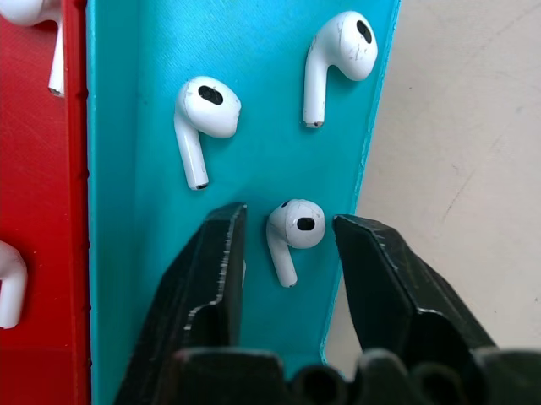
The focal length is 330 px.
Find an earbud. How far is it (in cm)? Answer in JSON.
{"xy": [207, 105], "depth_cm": 8.7}
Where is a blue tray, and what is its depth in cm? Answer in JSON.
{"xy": [149, 45], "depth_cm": 9.0}
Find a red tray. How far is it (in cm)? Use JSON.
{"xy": [44, 173], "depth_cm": 9.6}
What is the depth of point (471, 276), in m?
0.13
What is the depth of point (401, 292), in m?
0.07
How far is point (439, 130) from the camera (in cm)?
11.2
